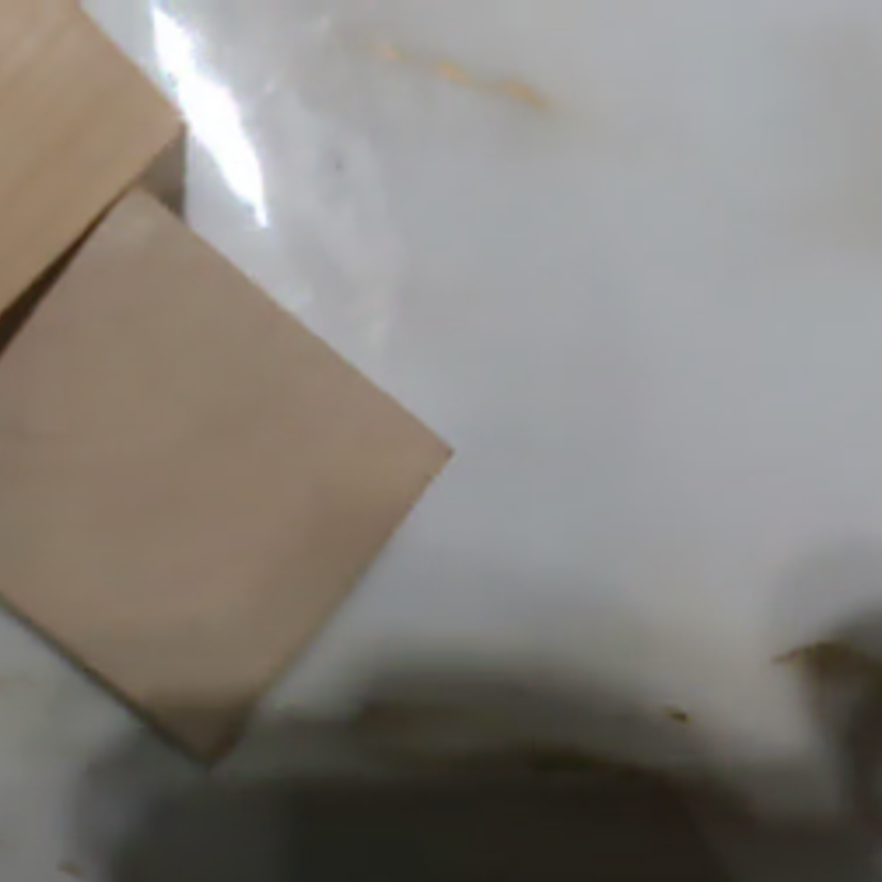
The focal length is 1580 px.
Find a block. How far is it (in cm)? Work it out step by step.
Location: (176, 474)
Opposite edges: (9, 347), (334, 608)
Size in pixels = sqrt((334 - 9)^2 + (608 - 347)^2) = 417 px
Real size: about 4.9 cm
Distance from the camera = focal length * real size / size in pixels = 1580 * 4.9 / 417 = 18.6 cm
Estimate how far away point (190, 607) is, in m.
0.19
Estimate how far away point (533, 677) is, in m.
0.24
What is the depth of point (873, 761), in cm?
25.0
